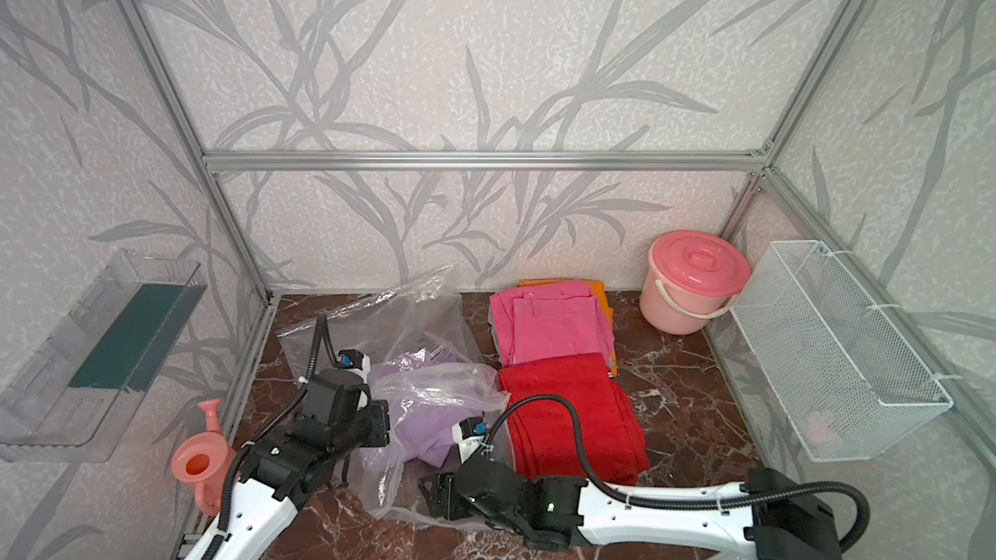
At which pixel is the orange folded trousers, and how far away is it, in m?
(603, 301), 1.146 m
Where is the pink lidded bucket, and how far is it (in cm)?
(678, 300), 102.6 cm
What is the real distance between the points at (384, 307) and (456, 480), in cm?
64.9
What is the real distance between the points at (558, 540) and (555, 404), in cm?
19.4
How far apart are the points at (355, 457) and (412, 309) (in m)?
0.361
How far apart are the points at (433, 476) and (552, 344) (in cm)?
45.5
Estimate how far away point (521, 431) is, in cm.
87.7
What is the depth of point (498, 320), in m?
1.075
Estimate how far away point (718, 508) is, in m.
0.457
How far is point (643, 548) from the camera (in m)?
0.821
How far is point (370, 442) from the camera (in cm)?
67.3
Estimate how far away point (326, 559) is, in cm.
81.4
